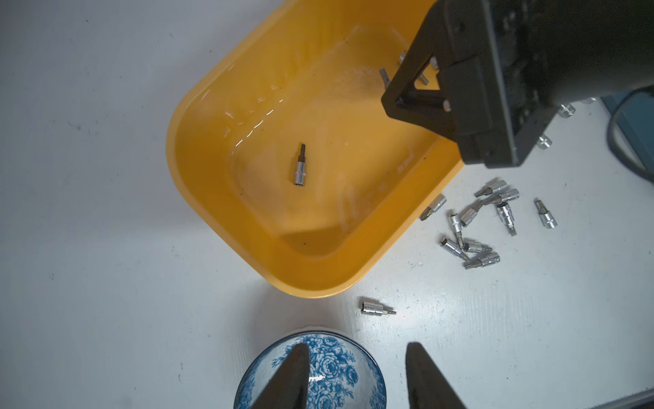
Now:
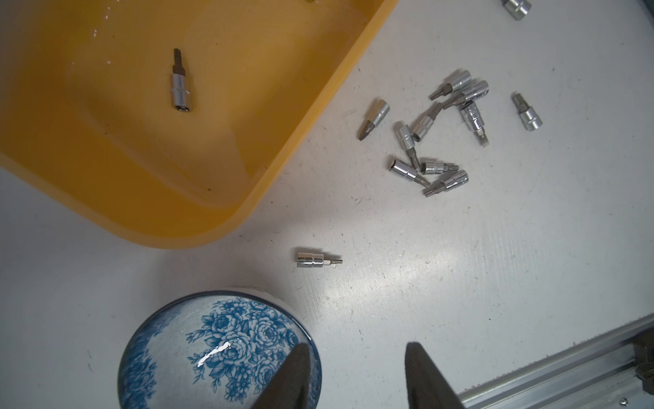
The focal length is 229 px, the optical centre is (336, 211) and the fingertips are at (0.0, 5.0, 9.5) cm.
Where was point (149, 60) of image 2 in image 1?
[282, 148]
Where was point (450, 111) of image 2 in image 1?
[489, 207]
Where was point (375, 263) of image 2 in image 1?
[420, 317]
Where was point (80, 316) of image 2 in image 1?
[182, 332]
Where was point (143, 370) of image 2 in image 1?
[249, 387]
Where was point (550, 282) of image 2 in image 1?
[559, 351]
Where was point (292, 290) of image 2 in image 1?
[352, 331]
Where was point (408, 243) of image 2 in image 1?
[447, 303]
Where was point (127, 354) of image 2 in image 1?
[247, 372]
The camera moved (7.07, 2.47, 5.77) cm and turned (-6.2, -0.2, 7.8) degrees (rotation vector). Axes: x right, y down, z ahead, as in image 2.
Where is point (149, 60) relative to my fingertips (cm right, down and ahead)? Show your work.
In image 1: (282, 148)
Lens distortion: small
With the camera's turn undone = (282, 148) rotated by (6.2, 0.2, -7.8) degrees = (271, 129)
Shift in x = 271 − 149 = 122 px
Pixels from centre = 271 − 336 = -65 px
Depth = (focal length × move right − pixels from centre × move ahead) / shift = (229 × 7.07 − (-65) × 5.77) / 122 = (1619.03 − (-375.05)) / 122 = 1994.08 / 122 = 16.3 cm
Right of the camera ≈ -13.3 cm
Down from the camera ≈ -10.0 cm
From the fingertips = (right, down, depth) − fingertips = (-13.3, -10.0, 16.3) − (0.0, 5.0, 9.5) = (-13.3, -15.0, 6.8) cm
If I closed now, would that point be between the fingertips? no
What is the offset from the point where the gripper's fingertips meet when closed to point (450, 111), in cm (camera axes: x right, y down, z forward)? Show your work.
In image 1: (489, 207)
Lens distortion: small, but non-square pixels can throw off triangulation
Depth by eye ≈ 20.0 cm
Right of the camera ≈ 9.9 cm
Down from the camera ≈ -8.1 cm
From the fingertips = (right, down, depth) − fingertips = (9.9, -8.1, 20.0) − (0.0, 5.0, 9.5) = (9.9, -13.1, 10.5) cm
If I closed now, would that point be between the fingertips? no
